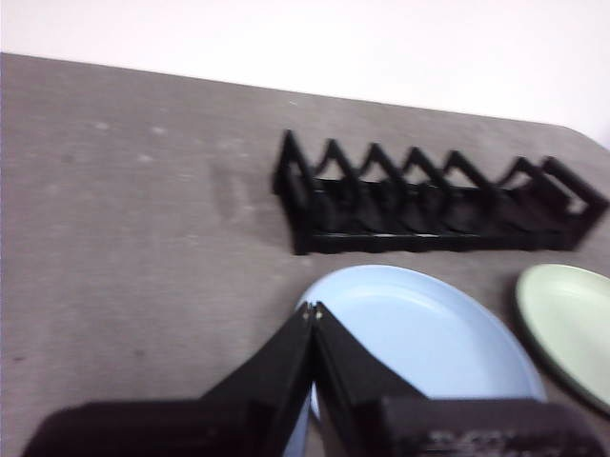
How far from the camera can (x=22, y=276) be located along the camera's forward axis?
0.326m

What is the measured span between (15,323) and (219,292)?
5.61 inches

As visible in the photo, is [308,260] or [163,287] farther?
[308,260]

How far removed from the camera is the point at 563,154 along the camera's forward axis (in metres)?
0.873

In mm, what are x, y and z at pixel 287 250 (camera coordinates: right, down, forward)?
(-25, 22, 431)

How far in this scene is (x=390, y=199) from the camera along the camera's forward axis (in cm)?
51.2

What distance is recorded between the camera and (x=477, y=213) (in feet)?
1.667

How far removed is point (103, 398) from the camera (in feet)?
0.896

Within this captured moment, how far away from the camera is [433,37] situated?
30.99 inches

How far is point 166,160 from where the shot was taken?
499mm

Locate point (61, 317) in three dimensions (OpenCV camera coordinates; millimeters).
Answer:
(-178, 63, 309)

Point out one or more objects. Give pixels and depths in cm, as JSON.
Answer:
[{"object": "rack", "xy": [429, 204], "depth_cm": 50.6}, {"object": "blue plate", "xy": [429, 333], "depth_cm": 38.5}, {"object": "green plate", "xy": [572, 325], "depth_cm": 45.2}]

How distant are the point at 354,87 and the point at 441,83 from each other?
186mm

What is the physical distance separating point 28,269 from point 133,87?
1.225 ft

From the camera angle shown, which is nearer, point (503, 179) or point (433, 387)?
point (433, 387)

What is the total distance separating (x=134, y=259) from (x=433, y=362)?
26.6cm

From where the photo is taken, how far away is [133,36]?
2.117ft

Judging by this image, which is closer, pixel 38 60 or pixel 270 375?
pixel 270 375
